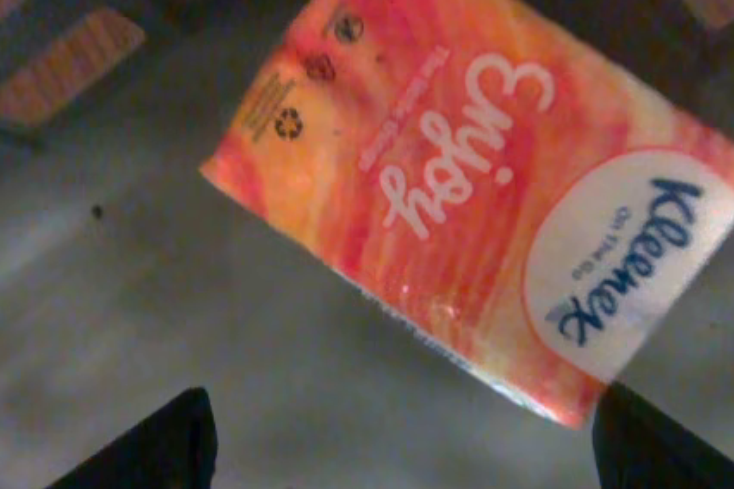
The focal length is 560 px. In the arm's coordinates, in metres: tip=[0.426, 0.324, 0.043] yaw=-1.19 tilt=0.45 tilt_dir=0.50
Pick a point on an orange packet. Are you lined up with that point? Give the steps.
Orange packet: pixel (493, 179)
Where the gripper would land: (409, 382)
Error right in the picture ≈ 0.014 m
Error up in the picture ≈ 0.040 m
Picture right, in the arm's axes = (cos(yaw), sin(yaw)) = (cos(-1.19), sin(-1.19)) = (0.372, -0.928)
Picture up, in the arm's axes = (-sin(yaw), cos(yaw)) = (0.928, 0.372)
Move = error right · picture right + error up · picture up = 0.014 · (0.372, -0.928) + 0.040 · (0.928, 0.372) = (0.042, 0.002) m
Goal = tip + move = (0.426, 0.324) + (0.042, 0.002) = (0.468, 0.326) m
Distance to move = √(0.042² + 0.002²) = 0.042 m
Lined up (within 0.02 m)? 0.042 ≥ 0.02, so no
